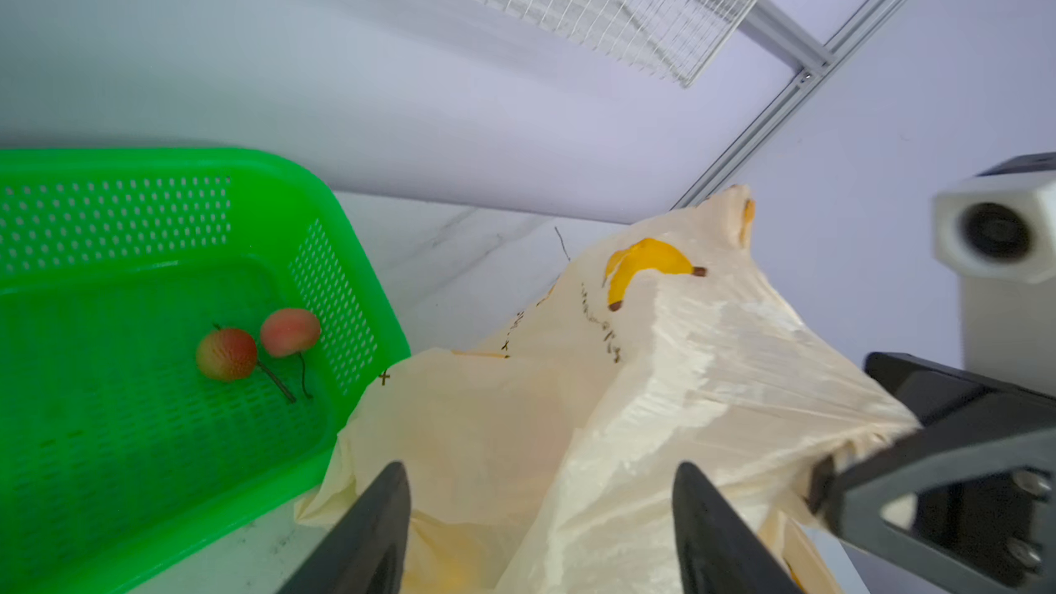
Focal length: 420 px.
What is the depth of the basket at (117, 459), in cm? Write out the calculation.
Real span ≈ 26.4 cm
Edge pixels: (183, 149), (183, 557)
Span in pixels = 557 - 149 = 408 px
Depth = focal length × real span / span in pixels = 420 × 26.4 / 408 = 27.2 cm
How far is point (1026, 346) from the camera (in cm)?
15.5
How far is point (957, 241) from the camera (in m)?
0.15
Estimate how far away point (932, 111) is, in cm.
58.7
